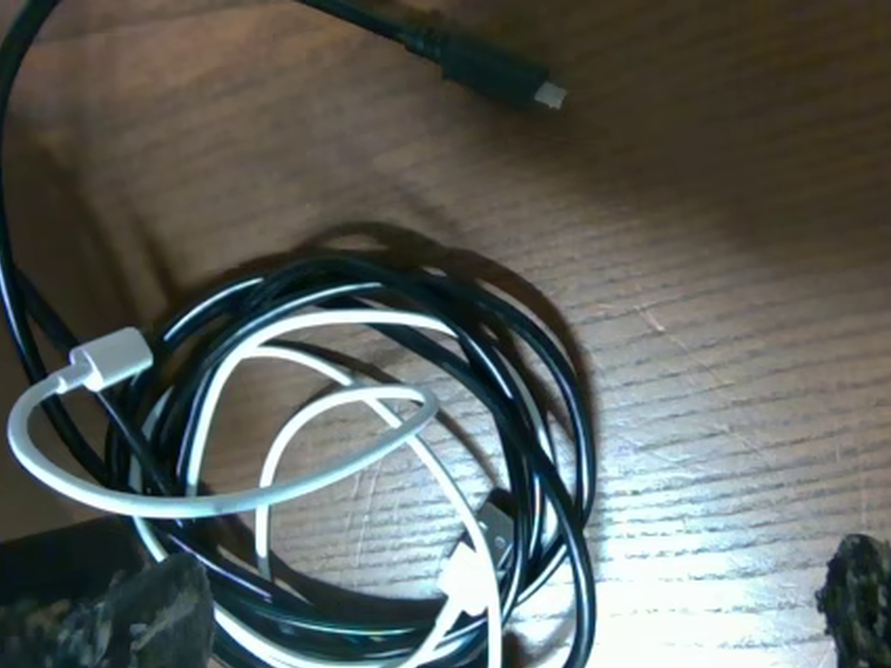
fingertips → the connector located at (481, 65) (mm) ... 116
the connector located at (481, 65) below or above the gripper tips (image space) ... above
